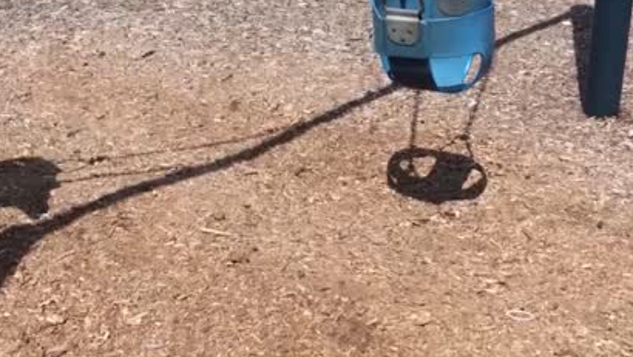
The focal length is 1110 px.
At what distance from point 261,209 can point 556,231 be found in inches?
36.7

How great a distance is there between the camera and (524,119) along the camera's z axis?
13.9 feet

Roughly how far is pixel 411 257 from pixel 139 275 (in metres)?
0.82

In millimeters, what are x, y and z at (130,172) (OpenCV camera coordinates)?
(-648, -22, 3833)

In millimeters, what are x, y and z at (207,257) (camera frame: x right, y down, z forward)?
(-329, 238, 3335)

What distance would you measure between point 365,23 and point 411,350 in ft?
8.35

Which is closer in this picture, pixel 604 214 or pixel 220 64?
pixel 604 214

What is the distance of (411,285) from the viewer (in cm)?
321

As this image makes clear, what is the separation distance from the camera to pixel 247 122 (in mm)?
4212

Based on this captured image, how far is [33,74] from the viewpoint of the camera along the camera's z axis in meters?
4.65

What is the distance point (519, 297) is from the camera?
10.4 ft

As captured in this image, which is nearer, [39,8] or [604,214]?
[604,214]

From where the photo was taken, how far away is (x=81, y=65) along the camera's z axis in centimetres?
473

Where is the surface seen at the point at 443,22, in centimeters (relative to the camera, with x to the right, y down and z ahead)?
(35, -43, 310)

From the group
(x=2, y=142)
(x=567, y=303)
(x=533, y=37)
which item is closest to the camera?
(x=567, y=303)

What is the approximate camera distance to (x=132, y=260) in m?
3.32

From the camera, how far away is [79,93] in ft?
14.6

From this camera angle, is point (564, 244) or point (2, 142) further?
point (2, 142)

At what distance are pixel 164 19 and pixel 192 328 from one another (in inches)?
99.8

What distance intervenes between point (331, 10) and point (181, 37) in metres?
0.79

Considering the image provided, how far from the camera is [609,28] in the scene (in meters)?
4.12

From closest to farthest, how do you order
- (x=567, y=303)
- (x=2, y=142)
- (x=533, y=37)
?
(x=567, y=303), (x=2, y=142), (x=533, y=37)

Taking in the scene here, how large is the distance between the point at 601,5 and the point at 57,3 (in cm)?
271
